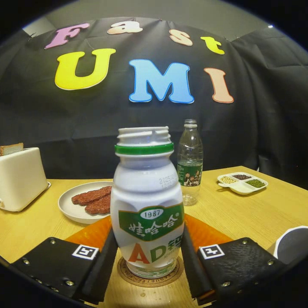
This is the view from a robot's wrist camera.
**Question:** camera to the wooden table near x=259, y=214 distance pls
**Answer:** 206 millimeters.

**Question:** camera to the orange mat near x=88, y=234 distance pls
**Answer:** 85 millimeters.

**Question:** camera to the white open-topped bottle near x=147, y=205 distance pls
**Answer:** 79 millimeters.

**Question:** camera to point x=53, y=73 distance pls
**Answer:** 433 millimeters.

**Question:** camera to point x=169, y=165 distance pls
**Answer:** 95 millimeters.

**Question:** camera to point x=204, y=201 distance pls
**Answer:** 295 millimeters.

